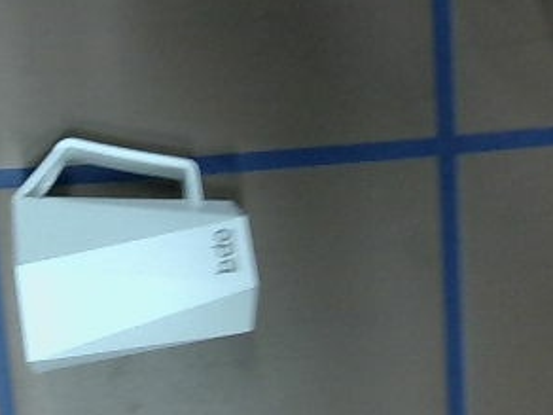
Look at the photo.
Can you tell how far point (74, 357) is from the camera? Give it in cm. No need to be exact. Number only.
37
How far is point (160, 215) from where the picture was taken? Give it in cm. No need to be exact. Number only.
38
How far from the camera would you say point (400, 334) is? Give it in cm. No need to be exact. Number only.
48
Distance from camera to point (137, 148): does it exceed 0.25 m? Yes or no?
Yes
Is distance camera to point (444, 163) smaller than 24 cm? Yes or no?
No
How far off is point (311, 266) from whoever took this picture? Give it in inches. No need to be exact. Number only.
18
